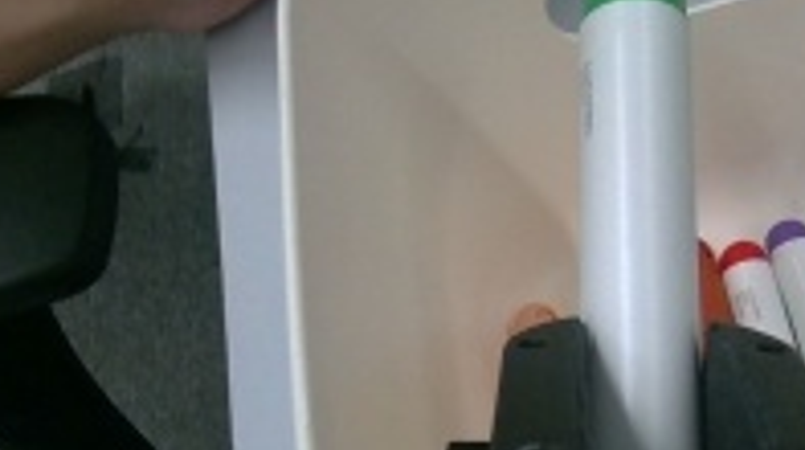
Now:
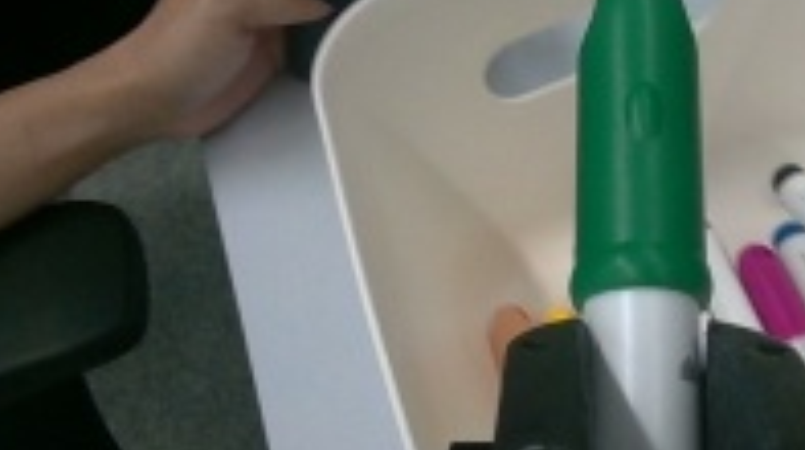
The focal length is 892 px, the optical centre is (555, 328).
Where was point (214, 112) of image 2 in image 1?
[218, 3]
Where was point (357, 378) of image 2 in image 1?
hidden
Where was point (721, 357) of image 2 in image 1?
on the gripper
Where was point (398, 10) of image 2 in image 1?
out of view
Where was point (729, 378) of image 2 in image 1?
on the gripper
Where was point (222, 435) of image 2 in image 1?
hidden
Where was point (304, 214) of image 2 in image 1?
hidden
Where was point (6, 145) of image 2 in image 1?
out of view
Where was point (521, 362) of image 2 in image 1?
on the gripper
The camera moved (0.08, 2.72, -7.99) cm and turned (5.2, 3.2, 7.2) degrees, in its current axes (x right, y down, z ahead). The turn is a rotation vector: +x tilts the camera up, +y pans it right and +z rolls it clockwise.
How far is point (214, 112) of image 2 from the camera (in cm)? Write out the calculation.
In image 1: (218, 3)
Lens distortion: small
With the camera's turn undone = (218, 3) rotated by (-5.2, -3.2, -7.2) degrees = (136, 132)
Parallax in x = 136 - 214 = -78 px
Pixels from centre = 136 - 555 = -419 px
Depth = (focal length * move right - pixels from centre * move ahead) / parallax = (892 * 0.08 - (-419) * (-7.99)) / (-78) = (71.36 - 3347.81) / (-78) = -3276.45 / (-78) = 42.0 cm
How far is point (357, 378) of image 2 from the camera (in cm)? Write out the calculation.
In image 1: hidden, so can't triangulate
Depth by eye: about 36.5 cm
